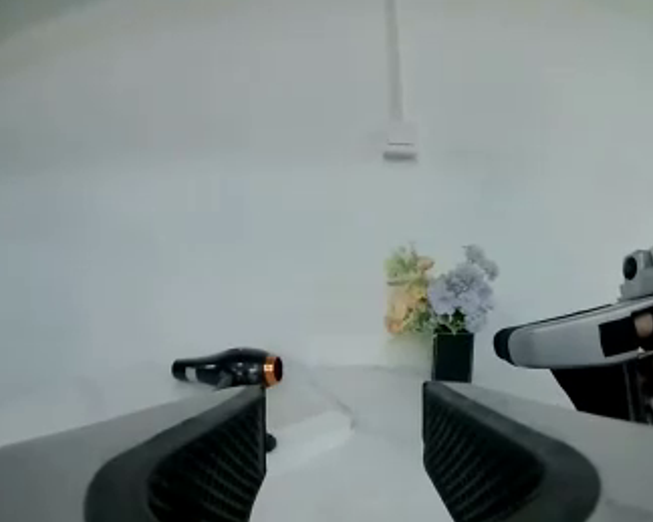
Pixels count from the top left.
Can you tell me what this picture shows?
A robot gripper's two dark jaws reach toward a white surface with a black hair dryer on the left and a dark vase of flowers on the right, against a pale wall.

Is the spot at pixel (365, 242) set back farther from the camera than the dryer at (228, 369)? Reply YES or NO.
YES

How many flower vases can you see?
There is one flower vase.

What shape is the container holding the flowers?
Boxy and rectangular

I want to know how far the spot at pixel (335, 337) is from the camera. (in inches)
31.1 in

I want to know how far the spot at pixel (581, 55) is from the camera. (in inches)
29.9 in

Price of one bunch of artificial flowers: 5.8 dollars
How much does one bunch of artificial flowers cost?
One bunch of artificial flowers costs 5.8 dollars.

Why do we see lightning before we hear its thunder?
We see lightning first because light travels much faster than sound.

